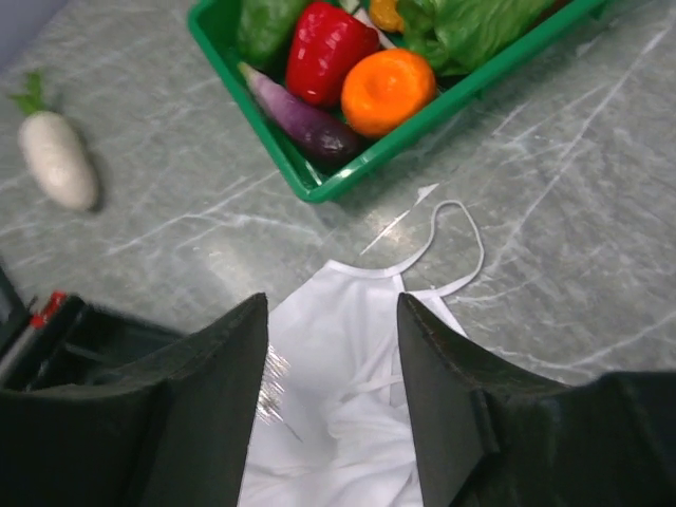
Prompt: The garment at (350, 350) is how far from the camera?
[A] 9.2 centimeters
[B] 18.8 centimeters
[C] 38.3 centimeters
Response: [C]

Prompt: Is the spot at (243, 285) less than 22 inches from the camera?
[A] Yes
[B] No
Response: [A]

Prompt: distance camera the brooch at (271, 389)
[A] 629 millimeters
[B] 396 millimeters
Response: [B]

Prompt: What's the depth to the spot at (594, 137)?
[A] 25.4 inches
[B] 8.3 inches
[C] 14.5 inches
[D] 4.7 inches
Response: [C]

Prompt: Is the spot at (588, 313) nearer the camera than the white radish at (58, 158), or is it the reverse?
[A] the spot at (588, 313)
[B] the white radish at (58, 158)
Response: [A]

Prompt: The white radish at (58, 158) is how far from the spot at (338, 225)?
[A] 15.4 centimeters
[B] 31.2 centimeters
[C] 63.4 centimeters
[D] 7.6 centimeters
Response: [B]

